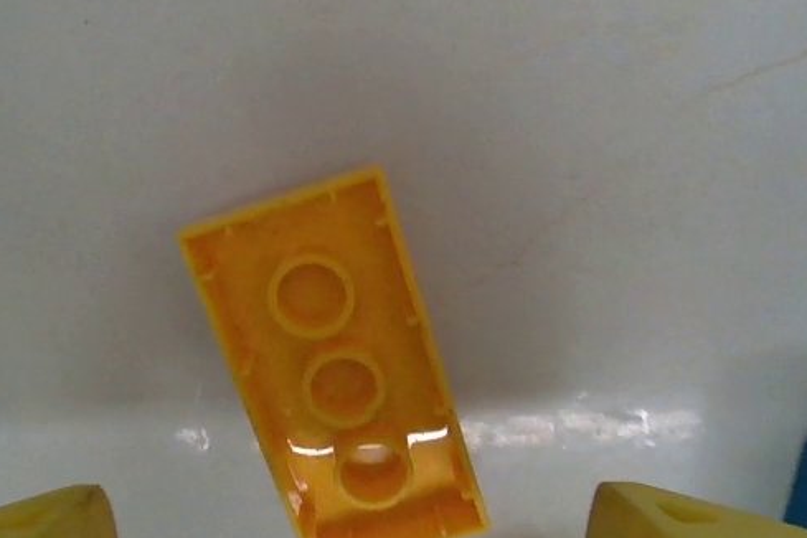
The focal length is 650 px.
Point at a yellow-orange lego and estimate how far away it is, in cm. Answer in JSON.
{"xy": [302, 276], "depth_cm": 9.9}
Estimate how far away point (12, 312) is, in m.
0.111
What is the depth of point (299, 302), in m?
0.100
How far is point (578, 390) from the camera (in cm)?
11.6
